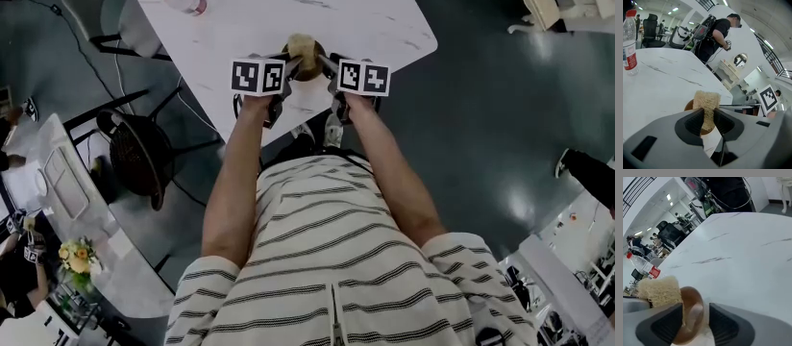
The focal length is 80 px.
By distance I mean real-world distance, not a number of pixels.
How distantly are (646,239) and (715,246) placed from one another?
5992 mm

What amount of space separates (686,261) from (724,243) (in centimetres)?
18.8

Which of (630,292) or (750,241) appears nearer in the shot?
(750,241)

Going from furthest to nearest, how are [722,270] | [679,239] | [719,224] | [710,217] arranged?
[679,239], [710,217], [719,224], [722,270]

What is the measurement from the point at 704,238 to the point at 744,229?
0.194 metres

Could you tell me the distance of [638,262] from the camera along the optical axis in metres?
0.289

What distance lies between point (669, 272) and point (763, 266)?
405mm

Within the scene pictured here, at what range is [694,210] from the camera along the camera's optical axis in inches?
98.10

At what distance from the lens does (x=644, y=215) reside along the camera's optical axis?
2817 millimetres

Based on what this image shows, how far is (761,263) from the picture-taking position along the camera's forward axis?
0.151 meters

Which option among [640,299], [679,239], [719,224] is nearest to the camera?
[640,299]

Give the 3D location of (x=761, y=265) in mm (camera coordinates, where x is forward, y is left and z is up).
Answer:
(148, -113, -8)

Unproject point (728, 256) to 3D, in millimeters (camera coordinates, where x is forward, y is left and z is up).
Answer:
(218, -59, 14)

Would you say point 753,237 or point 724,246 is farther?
point 724,246

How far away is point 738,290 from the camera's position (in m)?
0.148

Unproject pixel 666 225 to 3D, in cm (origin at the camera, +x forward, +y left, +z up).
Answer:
(164.4, 99.5, 91.3)

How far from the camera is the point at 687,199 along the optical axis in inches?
214.38

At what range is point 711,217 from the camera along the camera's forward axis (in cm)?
52.0

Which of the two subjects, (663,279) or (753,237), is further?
(753,237)

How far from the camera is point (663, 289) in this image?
97 mm

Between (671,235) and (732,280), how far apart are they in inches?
74.08

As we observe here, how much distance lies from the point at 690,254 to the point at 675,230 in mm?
1753

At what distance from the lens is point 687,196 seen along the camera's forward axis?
209.38 inches
